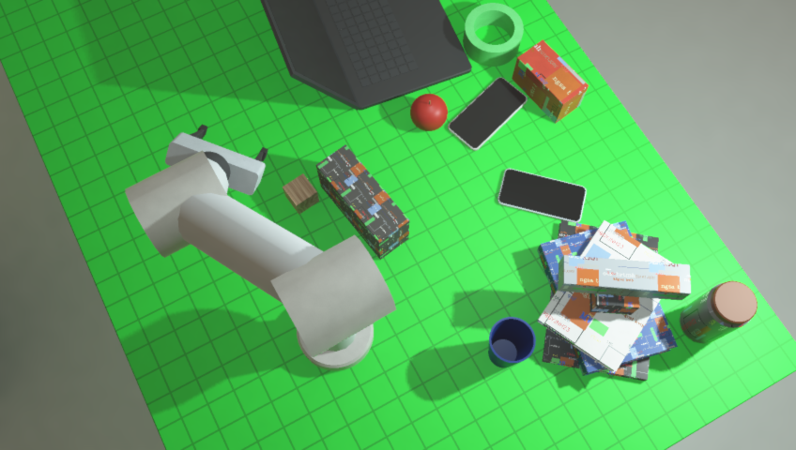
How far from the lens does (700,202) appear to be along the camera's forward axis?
212.3 centimetres

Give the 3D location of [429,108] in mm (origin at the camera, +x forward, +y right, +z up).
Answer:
(1351, 55, 205)

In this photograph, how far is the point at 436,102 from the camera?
4.448 feet

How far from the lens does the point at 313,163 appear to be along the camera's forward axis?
54.39 inches

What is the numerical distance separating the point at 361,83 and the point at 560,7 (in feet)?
3.780

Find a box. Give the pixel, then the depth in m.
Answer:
(363, 202), 1.255 m

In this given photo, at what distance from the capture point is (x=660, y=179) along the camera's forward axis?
1371 millimetres

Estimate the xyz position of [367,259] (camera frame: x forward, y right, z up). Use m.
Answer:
(0.800, -0.032, -0.036)

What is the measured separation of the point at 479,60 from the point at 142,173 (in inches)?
25.60

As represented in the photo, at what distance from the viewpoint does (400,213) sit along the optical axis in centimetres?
124.8

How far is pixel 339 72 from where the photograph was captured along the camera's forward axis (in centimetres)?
140.3

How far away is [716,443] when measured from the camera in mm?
1902

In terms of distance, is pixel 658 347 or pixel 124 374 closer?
pixel 658 347

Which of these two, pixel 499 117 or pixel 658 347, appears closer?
pixel 658 347

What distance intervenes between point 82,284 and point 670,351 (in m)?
1.503

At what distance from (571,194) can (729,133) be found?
1081 mm

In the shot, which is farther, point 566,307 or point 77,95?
point 77,95

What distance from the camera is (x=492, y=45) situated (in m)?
1.411

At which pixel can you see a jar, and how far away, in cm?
(718, 312), 113.9 cm
